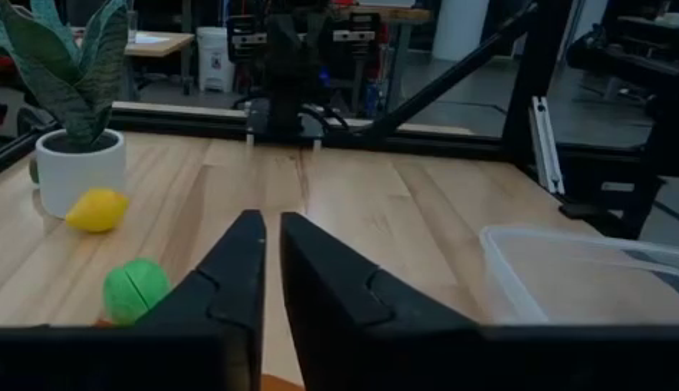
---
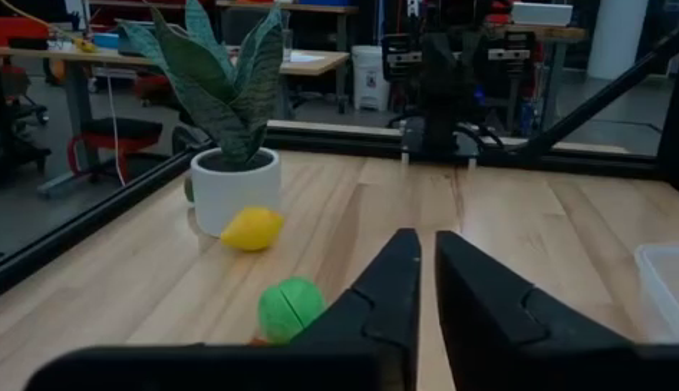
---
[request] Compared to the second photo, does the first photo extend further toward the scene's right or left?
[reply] Right.
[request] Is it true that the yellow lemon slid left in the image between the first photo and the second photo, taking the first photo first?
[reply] No.
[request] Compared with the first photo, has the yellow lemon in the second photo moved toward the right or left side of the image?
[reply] Right.
